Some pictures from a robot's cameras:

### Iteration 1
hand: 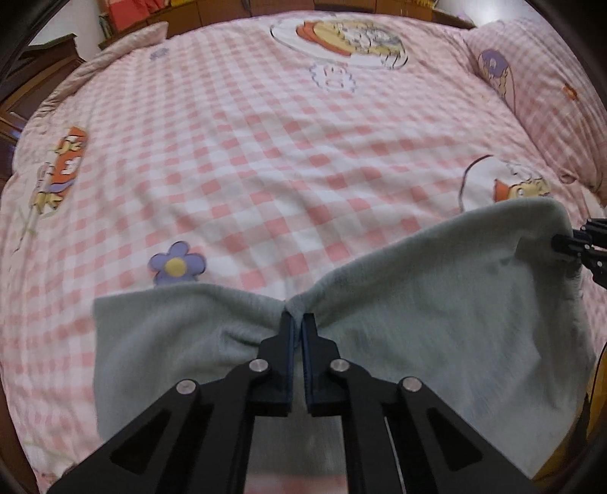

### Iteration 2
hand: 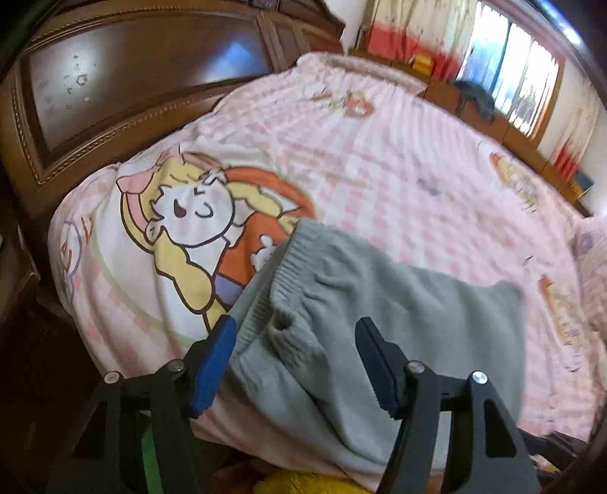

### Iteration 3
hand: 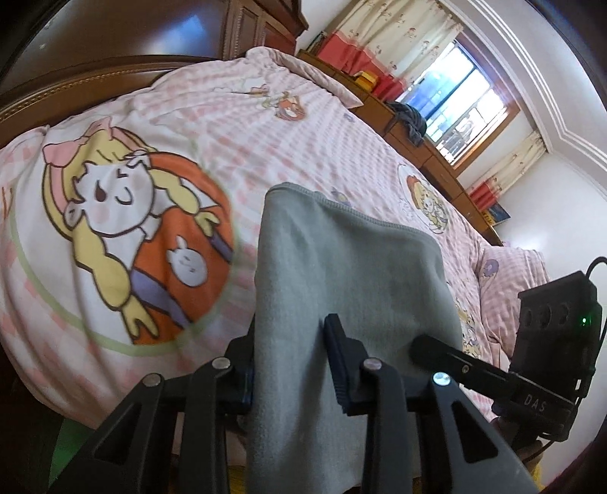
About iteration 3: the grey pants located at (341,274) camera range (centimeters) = 14.9
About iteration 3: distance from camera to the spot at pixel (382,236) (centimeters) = 17.2
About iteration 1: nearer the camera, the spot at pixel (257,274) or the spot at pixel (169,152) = spot at pixel (257,274)
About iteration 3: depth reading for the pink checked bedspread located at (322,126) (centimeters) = 66.0
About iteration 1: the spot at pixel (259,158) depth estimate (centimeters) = 21.9
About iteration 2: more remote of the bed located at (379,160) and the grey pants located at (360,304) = bed
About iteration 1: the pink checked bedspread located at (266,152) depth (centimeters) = 22.2
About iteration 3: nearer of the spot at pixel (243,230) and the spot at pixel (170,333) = spot at pixel (170,333)
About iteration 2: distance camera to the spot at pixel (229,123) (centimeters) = 35.7
